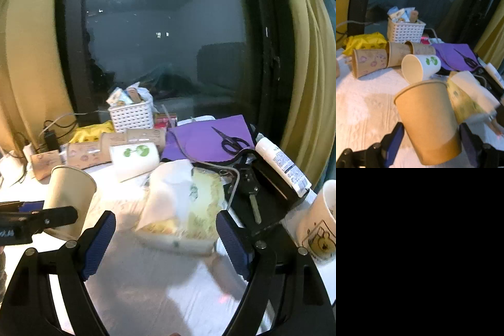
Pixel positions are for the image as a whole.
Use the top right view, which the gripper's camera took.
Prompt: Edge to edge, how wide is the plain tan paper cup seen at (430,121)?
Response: 2.2 inches

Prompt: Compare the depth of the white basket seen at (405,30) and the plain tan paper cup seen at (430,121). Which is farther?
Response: the white basket

